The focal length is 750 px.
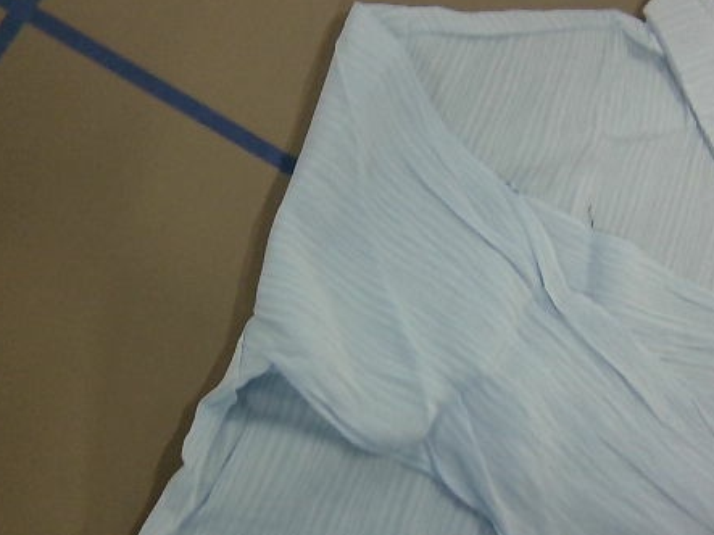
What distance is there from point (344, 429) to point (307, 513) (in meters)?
0.043

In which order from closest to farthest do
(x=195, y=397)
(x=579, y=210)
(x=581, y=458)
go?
(x=195, y=397), (x=581, y=458), (x=579, y=210)

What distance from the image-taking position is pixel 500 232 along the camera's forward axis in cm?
40.7

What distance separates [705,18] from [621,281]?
19.5cm

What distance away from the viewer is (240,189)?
14.86 inches

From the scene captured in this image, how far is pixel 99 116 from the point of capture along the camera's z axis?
1.191 ft

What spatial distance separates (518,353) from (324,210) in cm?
12.7

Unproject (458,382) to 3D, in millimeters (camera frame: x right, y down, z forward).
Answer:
(52, 59, 389)

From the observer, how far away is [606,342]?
41.8cm

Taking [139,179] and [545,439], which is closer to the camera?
[139,179]

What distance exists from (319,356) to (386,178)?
0.103m

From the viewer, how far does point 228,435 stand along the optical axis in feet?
1.140

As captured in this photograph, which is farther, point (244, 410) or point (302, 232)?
point (302, 232)

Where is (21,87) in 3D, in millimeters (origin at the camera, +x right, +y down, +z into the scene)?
(-161, -87, 354)

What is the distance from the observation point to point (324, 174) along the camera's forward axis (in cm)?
38.8

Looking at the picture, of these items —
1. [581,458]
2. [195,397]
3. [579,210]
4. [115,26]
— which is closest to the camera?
[195,397]

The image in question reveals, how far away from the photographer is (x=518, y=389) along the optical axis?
0.397 m

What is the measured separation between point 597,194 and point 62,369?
0.304 m

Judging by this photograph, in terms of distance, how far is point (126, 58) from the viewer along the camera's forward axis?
0.374 m

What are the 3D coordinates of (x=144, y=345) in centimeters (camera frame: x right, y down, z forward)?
(-9.9, 3.7, 34.5)

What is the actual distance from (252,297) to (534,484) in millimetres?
174

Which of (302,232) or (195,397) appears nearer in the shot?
(195,397)

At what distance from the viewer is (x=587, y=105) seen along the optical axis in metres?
0.453
